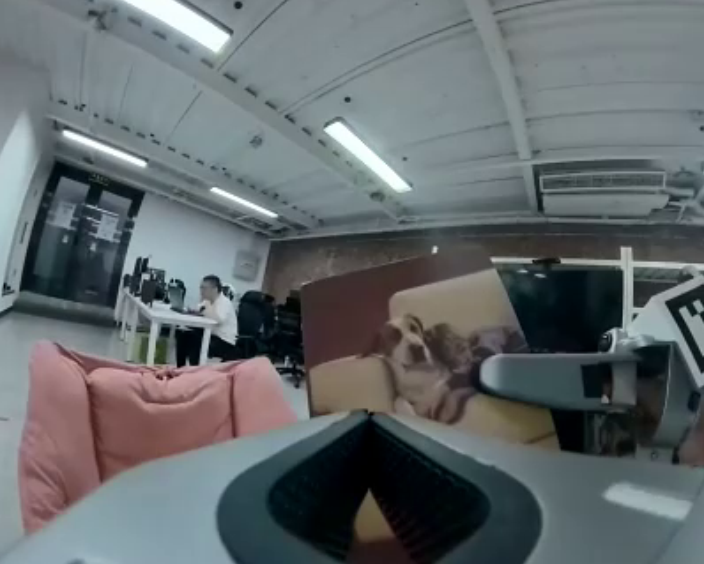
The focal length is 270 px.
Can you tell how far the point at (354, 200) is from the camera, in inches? approximately 176.2 inches
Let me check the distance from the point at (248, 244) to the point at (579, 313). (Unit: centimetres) approximately 573.7 centimetres
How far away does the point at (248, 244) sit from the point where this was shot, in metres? approximately 5.596 metres
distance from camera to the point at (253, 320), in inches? approximately 130.7 inches
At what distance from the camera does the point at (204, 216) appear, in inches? approximately 208.8 inches
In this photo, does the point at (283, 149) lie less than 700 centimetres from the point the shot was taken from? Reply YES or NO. YES
